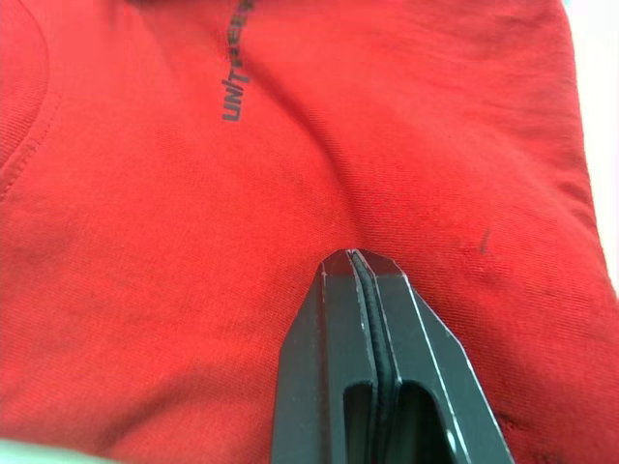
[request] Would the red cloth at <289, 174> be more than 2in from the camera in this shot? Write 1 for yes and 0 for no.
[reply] 1
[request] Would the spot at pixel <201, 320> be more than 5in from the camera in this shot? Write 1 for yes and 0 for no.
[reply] 0
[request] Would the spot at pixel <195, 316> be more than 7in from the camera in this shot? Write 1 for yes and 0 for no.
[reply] 0
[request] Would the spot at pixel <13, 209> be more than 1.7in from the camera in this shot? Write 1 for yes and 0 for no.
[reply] 1
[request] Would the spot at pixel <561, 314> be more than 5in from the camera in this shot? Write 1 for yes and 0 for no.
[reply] 0
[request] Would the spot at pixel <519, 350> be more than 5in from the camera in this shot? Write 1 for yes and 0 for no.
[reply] 0
